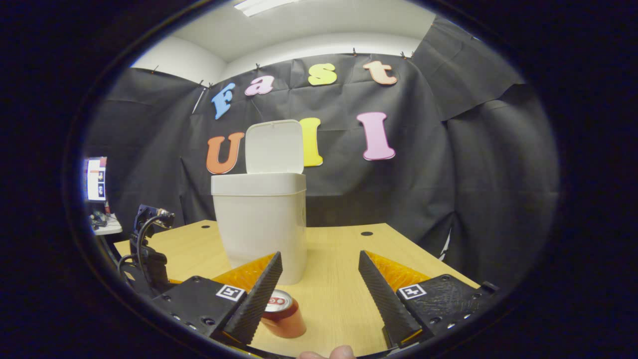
Estimate how far the spot at pixel (454, 227) lies from the spot at pixel (403, 289) in the physical scene. Report lengths in inches. A rough figure will do. Format: JSON
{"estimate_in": 38}
How far into the scene is the spot at pixel (393, 212), counting from the camera? Report lengths in inches. A rough figure will do. Format: JSON
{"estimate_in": 30}
The spot at pixel (228, 166) is less than 20 inches from camera, true? Format: JSON
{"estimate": false}
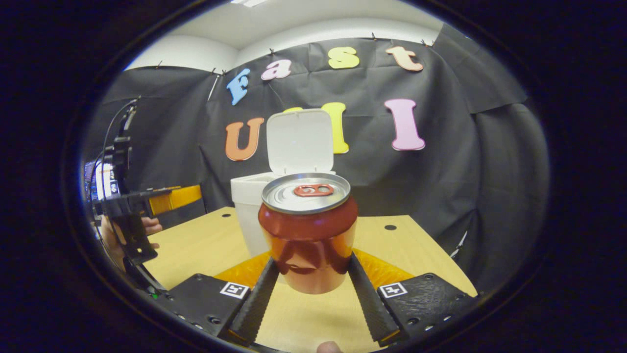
Estimate how far the spot at pixel (251, 98) lies from the spot at pixel (220, 166) in the physical scene. Report lengths in inches. A rough figure will do. Format: JSON
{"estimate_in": 24}
How far into the scene is the spot at pixel (209, 197), counting from the camera? Report lengths in inches. A rough figure will do. Format: JSON
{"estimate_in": 41}
The spot at pixel (373, 184) is less than 20 inches from camera, true? Format: JSON
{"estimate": false}
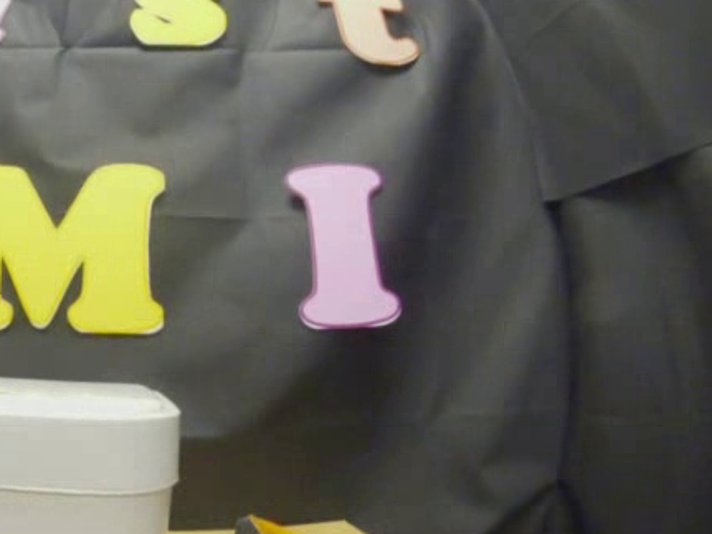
Estimate how far the spot at pixel (37, 514) lies from the spot at pixel (146, 250) in the physical scene. Report lengths in inches. A rough figure will do. Format: JSON
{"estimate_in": 25}
How far into the scene is the spot at pixel (71, 109), counting from the camera? Report lengths in inches. A rough figure will do. Format: JSON
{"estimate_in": 31}
The spot at pixel (146, 250) is less than 19 inches from camera, true? Format: JSON
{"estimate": false}
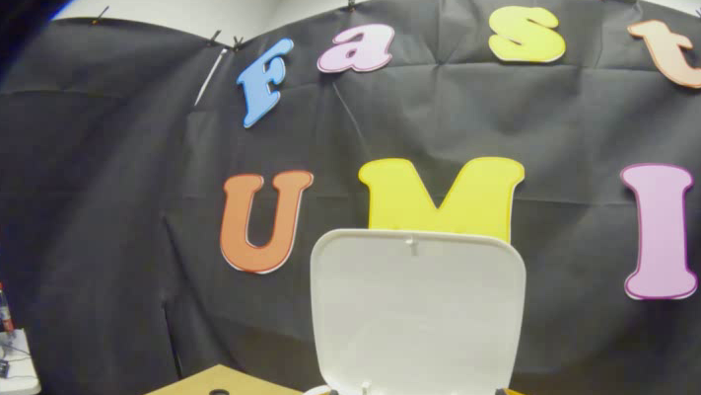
Estimate how far the spot at pixel (247, 323) lies from the spot at pixel (208, 141) in the physical scene. Report lengths in inches. A rough figure will do. Format: JSON
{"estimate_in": 28}
How far into the scene is the spot at pixel (405, 47), counting from the camera? Report lengths in inches. A rough figure will do. Format: JSON
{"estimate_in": 31}
The spot at pixel (506, 370) is less than 3 inches from camera, true? Format: JSON
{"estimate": false}
